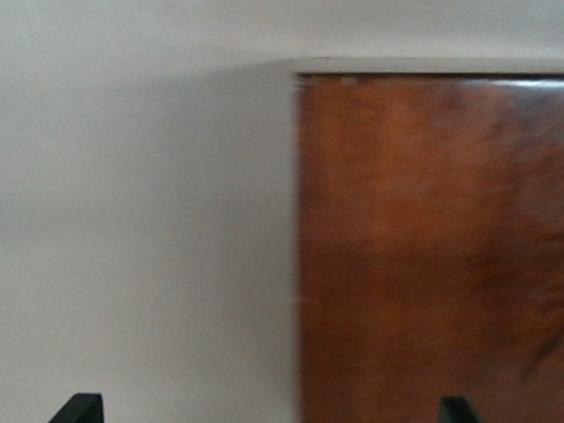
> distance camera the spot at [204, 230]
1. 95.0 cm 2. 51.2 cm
2
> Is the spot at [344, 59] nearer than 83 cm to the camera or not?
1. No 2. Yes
2
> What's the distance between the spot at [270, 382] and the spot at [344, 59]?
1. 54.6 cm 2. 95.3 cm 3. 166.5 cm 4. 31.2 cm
4
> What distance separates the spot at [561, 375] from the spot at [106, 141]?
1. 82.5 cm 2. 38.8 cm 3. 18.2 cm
2
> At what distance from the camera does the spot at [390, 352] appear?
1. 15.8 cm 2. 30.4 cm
2
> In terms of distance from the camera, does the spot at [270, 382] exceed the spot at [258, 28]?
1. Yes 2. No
1
